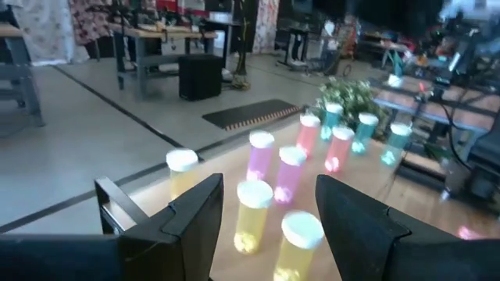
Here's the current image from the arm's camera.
After rotating the image 180 degrees, is the yellow bottle at (254,190) on the right or left of the pink bottle at (339,151)?
right

Between the pink bottle at (339,151) and the image centre, which has the smaller pixel x-coordinate, the object or the centre?
the centre

If this image were a map with north pointing up, which of the pink bottle at (339,151) or the white cap at (301,225) would lie further north?
the pink bottle

